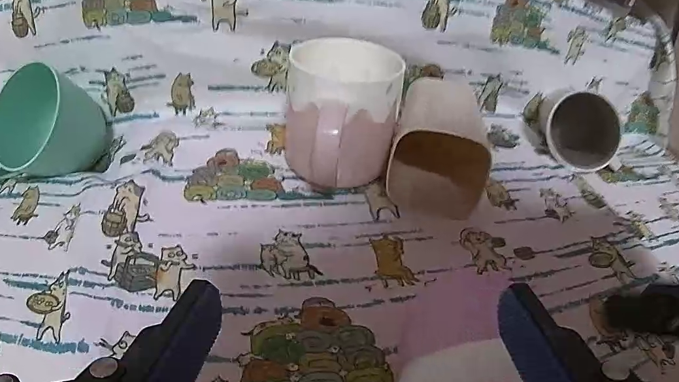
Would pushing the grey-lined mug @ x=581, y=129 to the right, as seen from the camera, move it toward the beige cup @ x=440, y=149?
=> no
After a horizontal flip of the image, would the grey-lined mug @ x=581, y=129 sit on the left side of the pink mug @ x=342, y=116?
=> yes
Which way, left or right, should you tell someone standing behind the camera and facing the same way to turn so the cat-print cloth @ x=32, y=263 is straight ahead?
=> left
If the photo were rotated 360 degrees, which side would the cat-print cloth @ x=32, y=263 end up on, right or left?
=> left
